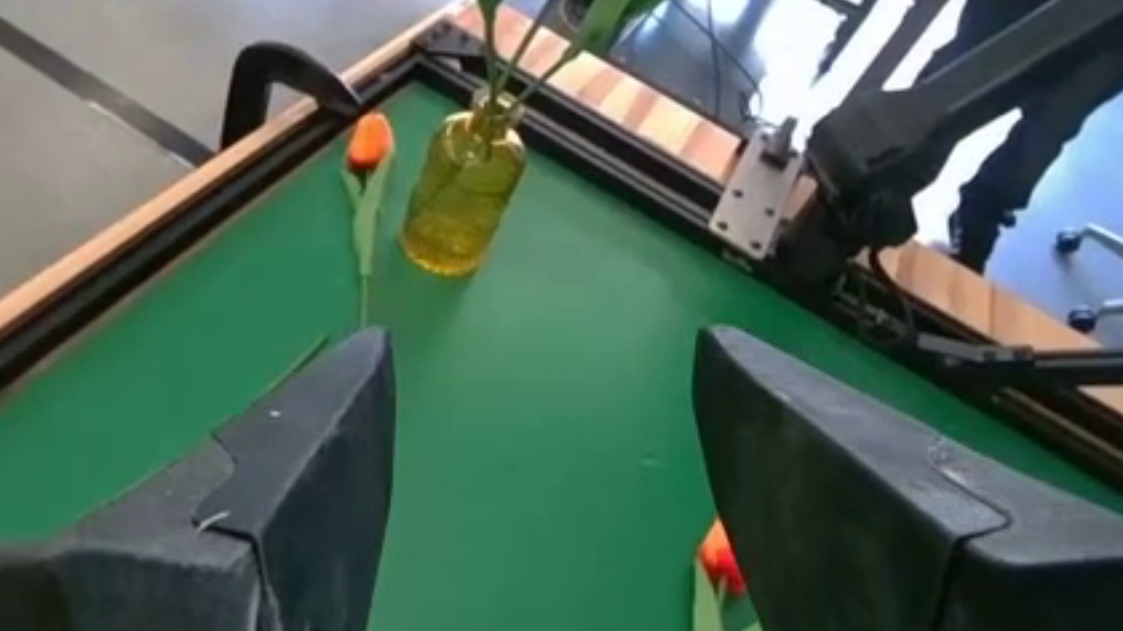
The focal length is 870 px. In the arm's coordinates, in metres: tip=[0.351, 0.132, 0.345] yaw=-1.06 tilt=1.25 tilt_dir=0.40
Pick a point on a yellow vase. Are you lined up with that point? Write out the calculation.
Yellow vase: pixel (463, 191)
Where the gripper would land if lowered straight down: below the picture
Offset right in the picture ~ 0.065 m
Offset up in the picture ~ 0.368 m
Picture right, in the arm's axes = (cos(yaw), sin(yaw)) = (cos(-1.06), sin(-1.06)) = (0.489, -0.872)
Picture up, in the arm's axes = (-sin(yaw), cos(yaw)) = (0.872, 0.489)
Move = offset right * picture right + offset up * picture up = 0.065 * (0.489, -0.872) + 0.368 * (0.872, 0.489) = (0.353, 0.123) m
New position = tip + move = (0.351, 0.132) + (0.353, 0.123) = (0.704, 0.255) m
Length of the move = sqrt(0.353**2 + 0.123**2) = 0.374 m
Lined up (within 0.02 m)? 0.374 >= 0.02, so no
